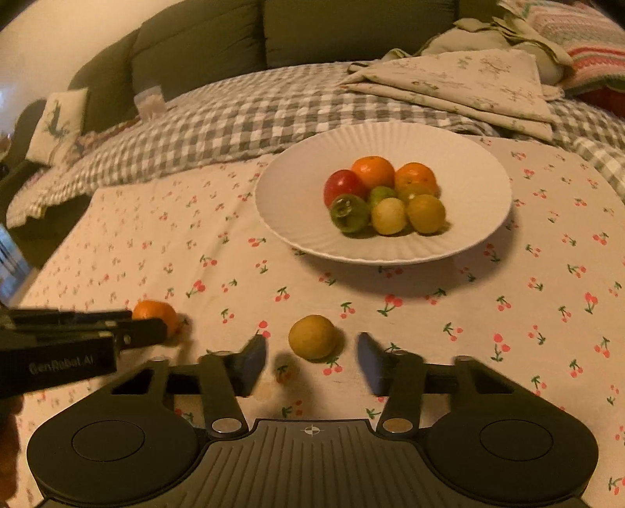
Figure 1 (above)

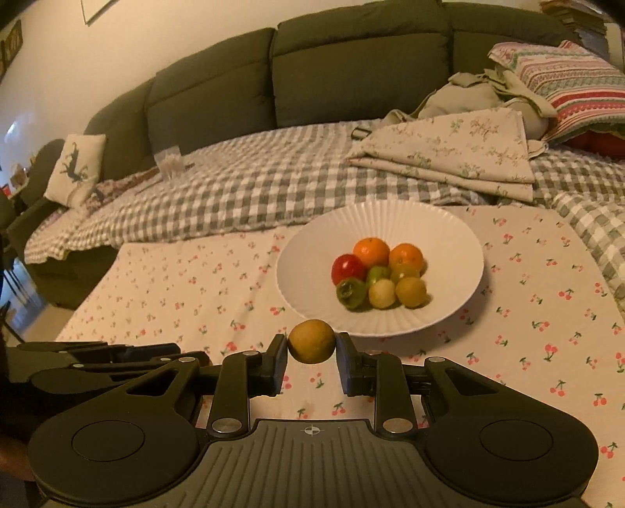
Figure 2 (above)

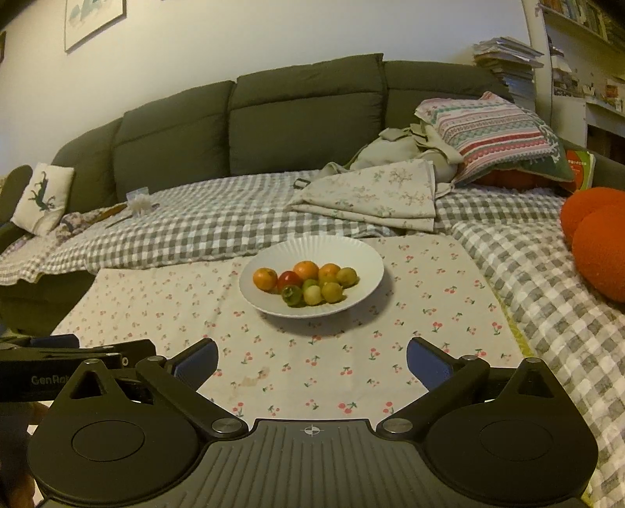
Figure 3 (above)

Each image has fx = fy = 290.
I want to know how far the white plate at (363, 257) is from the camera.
approx. 0.454 m
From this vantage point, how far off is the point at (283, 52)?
approx. 1.016 m
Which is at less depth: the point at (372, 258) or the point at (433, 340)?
the point at (433, 340)
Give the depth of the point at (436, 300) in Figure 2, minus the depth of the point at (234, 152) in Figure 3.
-0.785 m
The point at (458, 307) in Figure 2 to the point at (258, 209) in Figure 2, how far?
approx. 0.344 m
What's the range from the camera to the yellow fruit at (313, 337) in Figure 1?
approx. 0.159 m
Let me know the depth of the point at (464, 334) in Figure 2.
approx. 0.235 m
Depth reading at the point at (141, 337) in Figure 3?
approx. 0.399 m
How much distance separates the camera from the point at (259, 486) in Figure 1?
approx. 0.040 m
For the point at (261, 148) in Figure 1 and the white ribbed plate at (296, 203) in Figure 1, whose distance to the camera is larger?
the point at (261, 148) in Figure 1
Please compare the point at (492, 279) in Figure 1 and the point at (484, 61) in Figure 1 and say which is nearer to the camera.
the point at (492, 279) in Figure 1
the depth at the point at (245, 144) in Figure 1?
approx. 0.371 m
